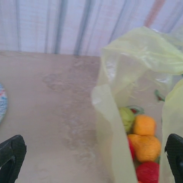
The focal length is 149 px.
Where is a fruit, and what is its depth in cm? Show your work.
Location: (144, 126)
Edge pixels: (134, 123), (155, 128)
Span in the image = sqrt((155 - 134)^2 + (128 - 123)^2) = 22 px
Real span: about 5.5 cm
Depth = focal length * real span / span in the image = 149 * 5.5 / 22 = 37.2 cm
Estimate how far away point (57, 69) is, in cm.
51.3
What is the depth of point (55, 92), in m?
0.443
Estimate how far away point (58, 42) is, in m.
0.544
